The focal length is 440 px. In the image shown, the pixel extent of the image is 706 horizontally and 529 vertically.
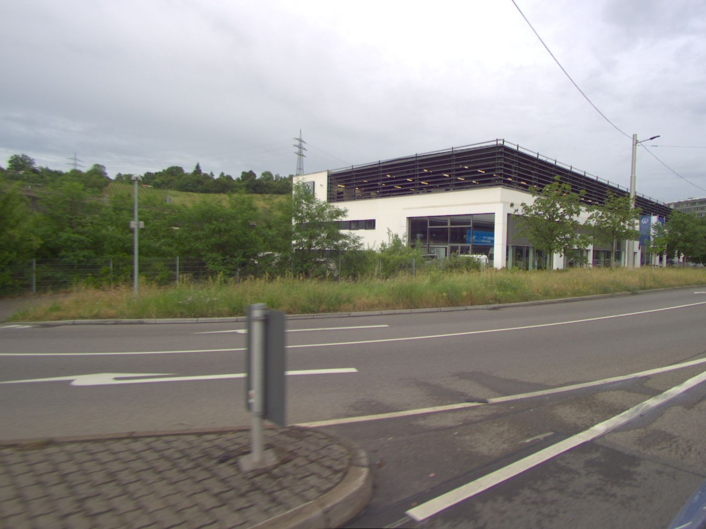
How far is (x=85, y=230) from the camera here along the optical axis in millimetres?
18221

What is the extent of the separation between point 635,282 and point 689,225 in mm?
30281

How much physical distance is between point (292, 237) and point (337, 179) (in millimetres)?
44334

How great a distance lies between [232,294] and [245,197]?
302 inches

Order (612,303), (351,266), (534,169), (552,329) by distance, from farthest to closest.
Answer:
(534,169), (351,266), (612,303), (552,329)

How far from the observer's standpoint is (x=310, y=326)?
1091 centimetres

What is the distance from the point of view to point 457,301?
15.2m

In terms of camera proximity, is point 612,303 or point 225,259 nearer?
point 612,303

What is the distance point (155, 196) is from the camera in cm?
1989

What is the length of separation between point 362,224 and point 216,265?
3869cm

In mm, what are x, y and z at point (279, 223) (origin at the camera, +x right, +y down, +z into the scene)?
(-3811, -2041, 22876)

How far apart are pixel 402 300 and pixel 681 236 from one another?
4337 cm

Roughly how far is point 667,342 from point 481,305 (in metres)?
7.34

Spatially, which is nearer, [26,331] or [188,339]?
[188,339]

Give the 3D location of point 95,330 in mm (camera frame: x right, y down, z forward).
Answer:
(-5988, 1476, 10453)

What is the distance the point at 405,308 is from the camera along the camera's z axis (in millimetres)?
14088

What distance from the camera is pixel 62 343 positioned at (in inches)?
343

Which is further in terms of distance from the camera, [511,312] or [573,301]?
[573,301]

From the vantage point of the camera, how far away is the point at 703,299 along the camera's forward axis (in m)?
17.9

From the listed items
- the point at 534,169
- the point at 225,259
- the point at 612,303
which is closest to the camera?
the point at 612,303

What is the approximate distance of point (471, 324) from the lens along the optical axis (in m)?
10.9

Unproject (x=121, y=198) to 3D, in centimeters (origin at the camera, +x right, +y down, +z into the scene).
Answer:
(-1013, -278, 1960)

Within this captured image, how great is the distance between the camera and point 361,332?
9.90 meters
